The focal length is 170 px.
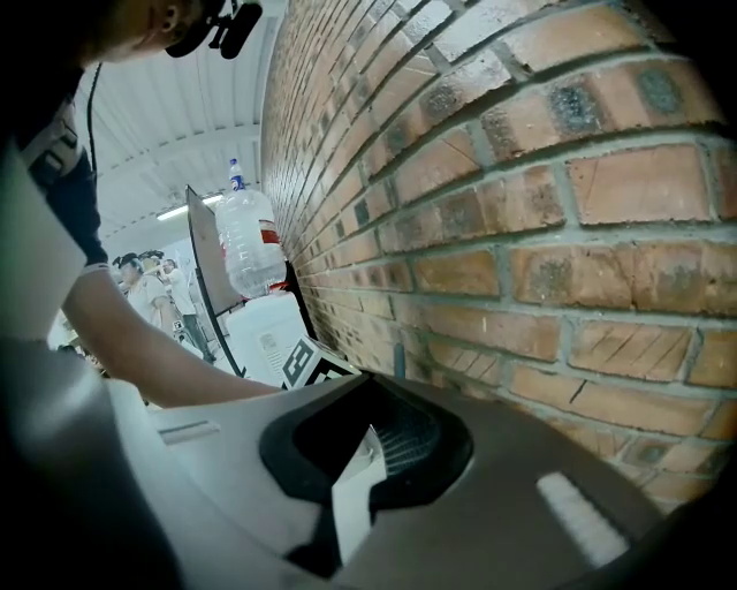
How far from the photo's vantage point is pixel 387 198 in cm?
23.6

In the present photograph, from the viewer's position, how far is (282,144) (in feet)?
2.074

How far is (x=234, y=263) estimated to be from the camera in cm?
57.0

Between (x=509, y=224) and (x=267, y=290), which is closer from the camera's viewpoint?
(x=509, y=224)

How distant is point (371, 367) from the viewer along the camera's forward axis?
522 millimetres

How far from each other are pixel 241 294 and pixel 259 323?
186mm

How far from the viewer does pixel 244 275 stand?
1.957 feet

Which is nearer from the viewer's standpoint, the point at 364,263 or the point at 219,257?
the point at 364,263

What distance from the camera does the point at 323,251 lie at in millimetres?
555

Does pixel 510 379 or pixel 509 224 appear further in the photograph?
pixel 510 379

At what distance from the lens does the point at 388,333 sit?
1.188 ft

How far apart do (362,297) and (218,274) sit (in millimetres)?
1341

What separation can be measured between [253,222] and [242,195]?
0.141m

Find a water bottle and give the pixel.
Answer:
(248, 236)

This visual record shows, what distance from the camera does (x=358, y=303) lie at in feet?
1.453

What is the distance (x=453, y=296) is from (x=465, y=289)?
2.1 cm

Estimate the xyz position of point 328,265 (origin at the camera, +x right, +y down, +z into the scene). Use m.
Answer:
(-0.135, -0.081, 0.541)

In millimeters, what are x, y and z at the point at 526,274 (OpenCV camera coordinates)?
(136, -14, 122)
